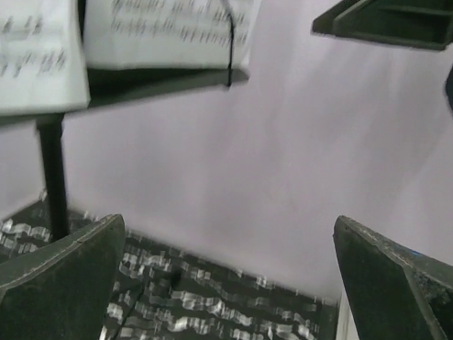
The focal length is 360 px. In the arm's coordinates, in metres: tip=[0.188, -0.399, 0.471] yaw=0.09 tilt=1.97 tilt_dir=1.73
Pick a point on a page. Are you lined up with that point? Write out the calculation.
Page: at (15, 53)
Spot straight below the gripper: below the image
Offset right in the image ≈ -0.131 m
Offset up in the image ≈ 0.089 m
Image right, in the arm's axes = (cos(yaw), sin(yaw)) = (cos(0.09), sin(0.09)) = (0.996, 0.090)
Image up, in the arm's axes = (-sin(yaw), cos(yaw)) = (-0.090, 0.996)
Move = offset right * image right + offset up * image up = -0.131 * (0.996, 0.090) + 0.089 * (-0.090, 0.996) = (-0.138, 0.077) m
New position = tip + move = (0.188, -0.399) + (-0.138, 0.077) = (0.050, -0.322) m
Distance to move = sqrt((-0.138)^2 + 0.077^2) = 0.158 m
Lined up (within 0.02 m)? 0.158 >= 0.02, so no
